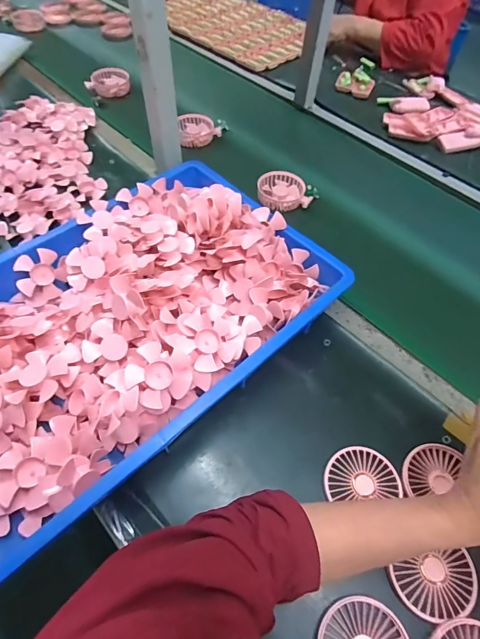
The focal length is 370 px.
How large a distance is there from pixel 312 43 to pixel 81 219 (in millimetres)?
677

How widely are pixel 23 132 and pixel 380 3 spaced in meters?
1.08

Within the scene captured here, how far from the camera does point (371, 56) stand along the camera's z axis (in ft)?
3.66

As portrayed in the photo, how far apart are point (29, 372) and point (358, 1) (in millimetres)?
1520

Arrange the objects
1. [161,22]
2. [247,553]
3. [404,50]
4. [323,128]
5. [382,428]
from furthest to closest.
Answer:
[404,50], [323,128], [161,22], [382,428], [247,553]

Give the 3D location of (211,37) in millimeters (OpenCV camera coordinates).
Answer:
(-84, -844, 1118)

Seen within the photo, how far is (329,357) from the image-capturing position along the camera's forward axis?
21.03 inches

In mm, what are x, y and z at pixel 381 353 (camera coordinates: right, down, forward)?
(202, 48, 536)

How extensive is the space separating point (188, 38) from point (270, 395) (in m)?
1.13

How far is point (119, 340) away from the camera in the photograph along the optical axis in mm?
457

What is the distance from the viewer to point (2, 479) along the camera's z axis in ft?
1.33

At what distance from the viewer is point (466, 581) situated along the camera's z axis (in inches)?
15.11

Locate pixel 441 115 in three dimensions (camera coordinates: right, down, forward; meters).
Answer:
(0.500, -0.506, 0.929)

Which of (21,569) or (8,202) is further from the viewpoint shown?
(21,569)

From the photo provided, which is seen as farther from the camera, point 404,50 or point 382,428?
point 404,50

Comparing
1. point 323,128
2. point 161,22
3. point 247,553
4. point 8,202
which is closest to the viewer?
point 247,553

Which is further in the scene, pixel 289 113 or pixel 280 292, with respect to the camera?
pixel 289 113

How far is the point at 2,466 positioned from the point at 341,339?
1.471 ft

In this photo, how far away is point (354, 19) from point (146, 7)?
31.20 inches

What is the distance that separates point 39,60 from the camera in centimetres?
105.1

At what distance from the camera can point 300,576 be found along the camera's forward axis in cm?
32.7

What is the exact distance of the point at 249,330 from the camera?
1.608ft

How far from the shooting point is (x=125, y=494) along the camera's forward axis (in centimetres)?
43.6
